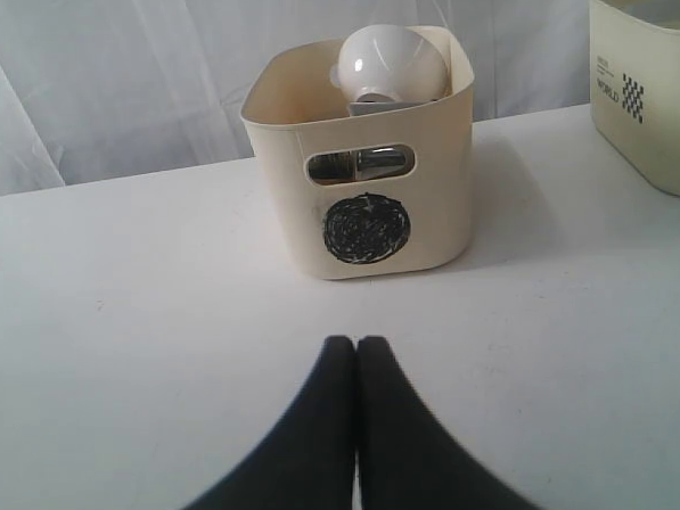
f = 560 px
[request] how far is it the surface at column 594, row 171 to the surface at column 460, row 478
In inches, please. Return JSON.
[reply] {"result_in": 21.4}
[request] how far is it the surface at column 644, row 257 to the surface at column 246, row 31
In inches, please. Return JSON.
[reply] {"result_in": 21.1}
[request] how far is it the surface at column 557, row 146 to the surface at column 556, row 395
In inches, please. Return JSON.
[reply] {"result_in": 14.2}
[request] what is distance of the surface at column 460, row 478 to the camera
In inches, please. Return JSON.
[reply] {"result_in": 2.7}
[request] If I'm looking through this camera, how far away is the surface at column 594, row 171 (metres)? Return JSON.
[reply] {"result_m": 0.548}
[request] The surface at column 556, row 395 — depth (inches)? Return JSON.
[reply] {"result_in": 13.0}
